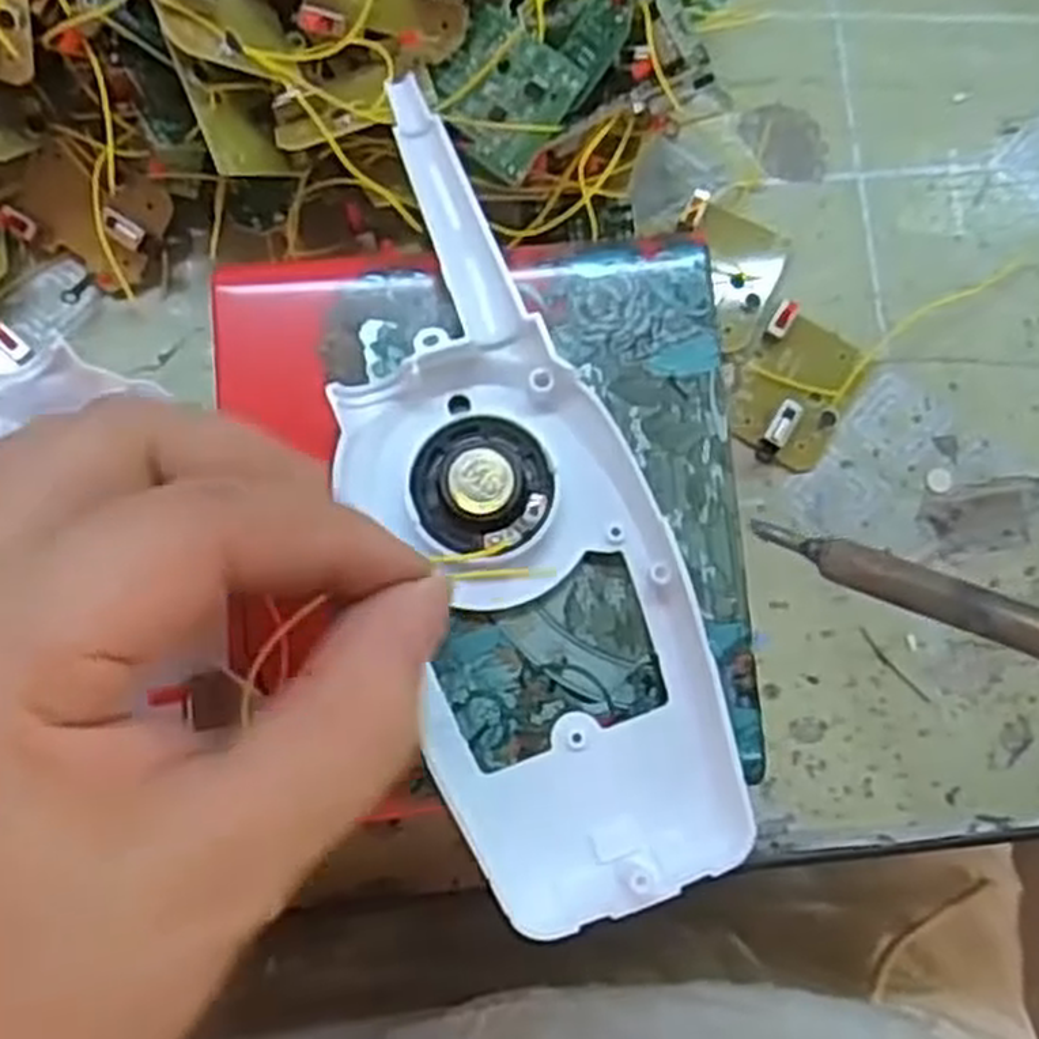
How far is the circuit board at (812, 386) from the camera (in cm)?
32.0
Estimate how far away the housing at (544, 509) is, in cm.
21.1
